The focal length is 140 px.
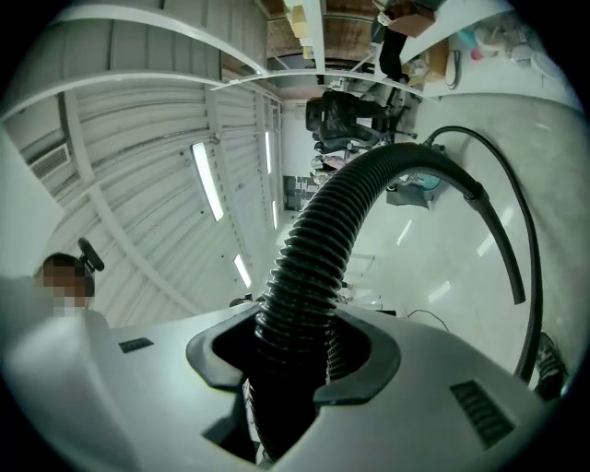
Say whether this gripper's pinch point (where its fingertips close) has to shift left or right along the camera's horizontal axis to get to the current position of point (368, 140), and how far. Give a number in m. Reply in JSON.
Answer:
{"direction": "right", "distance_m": 0.817}

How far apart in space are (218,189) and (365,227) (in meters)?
2.987

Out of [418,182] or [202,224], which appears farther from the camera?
[202,224]

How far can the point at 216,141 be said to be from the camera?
1.705 metres

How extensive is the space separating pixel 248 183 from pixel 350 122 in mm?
3176

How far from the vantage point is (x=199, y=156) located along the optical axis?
148.5 cm

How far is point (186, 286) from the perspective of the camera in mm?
1977

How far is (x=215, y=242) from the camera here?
8.900ft

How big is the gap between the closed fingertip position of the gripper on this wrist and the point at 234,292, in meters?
4.188

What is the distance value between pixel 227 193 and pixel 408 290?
3289 mm

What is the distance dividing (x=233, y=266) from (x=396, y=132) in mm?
4152

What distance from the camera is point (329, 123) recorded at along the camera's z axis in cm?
118.9

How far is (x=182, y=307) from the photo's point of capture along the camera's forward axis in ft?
6.150

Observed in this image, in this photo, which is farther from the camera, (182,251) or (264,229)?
(264,229)

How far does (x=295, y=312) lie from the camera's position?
6.4cm

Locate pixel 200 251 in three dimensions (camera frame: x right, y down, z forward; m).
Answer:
(-1.725, 0.310, 2.299)

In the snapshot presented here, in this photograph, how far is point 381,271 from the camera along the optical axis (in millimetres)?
1626

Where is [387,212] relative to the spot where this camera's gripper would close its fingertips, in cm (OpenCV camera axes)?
(127.0, -34.9, 154.6)

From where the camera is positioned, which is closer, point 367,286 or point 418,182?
point 418,182

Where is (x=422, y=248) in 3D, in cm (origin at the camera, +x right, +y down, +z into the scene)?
(109.6, 11.8, 93.0)

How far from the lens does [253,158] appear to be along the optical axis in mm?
3717

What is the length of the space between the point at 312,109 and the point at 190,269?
287.5cm

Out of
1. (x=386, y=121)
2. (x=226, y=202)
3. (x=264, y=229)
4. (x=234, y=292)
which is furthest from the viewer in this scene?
(x=264, y=229)

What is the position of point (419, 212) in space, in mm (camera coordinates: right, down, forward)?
(1147, -200, 1002)

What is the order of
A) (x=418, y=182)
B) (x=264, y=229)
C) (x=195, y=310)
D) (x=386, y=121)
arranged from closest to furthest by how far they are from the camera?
(x=418, y=182), (x=386, y=121), (x=195, y=310), (x=264, y=229)

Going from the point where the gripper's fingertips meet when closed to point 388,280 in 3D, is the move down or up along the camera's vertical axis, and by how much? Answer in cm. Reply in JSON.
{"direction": "down", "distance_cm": 48.7}

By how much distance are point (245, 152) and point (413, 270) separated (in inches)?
160.48
